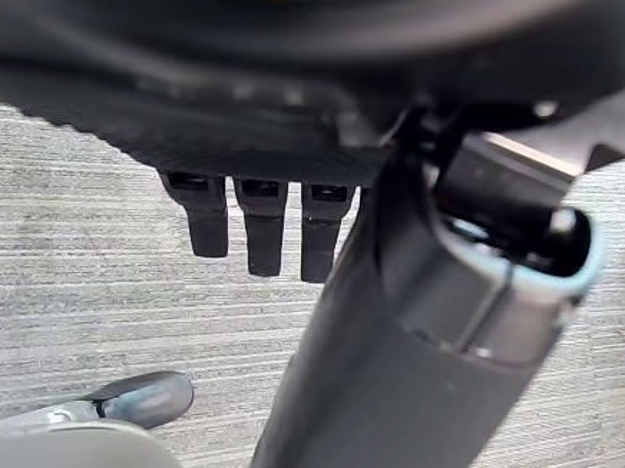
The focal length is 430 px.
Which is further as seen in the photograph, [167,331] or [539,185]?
[167,331]

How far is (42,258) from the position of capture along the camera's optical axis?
60.2 cm

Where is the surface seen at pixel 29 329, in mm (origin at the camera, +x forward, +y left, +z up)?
(579, 373, -128)

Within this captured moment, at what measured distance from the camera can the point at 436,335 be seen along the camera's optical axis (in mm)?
60

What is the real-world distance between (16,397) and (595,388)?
961mm

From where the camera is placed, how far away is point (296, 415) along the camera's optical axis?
8.0 centimetres

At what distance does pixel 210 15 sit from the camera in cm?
4.5

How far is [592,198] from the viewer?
2.878ft

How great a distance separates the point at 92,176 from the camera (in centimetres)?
64.2

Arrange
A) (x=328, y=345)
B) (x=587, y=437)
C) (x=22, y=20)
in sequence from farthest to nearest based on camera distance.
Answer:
1. (x=587, y=437)
2. (x=328, y=345)
3. (x=22, y=20)

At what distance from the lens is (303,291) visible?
2.230 ft

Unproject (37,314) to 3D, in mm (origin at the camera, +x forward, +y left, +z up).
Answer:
(585, 365, -108)

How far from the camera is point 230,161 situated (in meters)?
0.084

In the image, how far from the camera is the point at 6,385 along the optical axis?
558 millimetres

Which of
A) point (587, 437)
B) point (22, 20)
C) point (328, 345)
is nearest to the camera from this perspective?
point (22, 20)

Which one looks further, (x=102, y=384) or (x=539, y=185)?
(x=102, y=384)

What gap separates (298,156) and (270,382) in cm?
60.8

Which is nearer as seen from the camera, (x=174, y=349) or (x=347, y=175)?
(x=347, y=175)

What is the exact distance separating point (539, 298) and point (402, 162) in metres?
0.026

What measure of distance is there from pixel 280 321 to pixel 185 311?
0.458 feet

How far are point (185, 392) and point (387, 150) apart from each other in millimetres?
605

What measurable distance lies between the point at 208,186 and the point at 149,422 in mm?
543

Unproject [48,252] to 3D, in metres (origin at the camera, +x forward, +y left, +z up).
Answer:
(0.605, 0.358, -0.027)
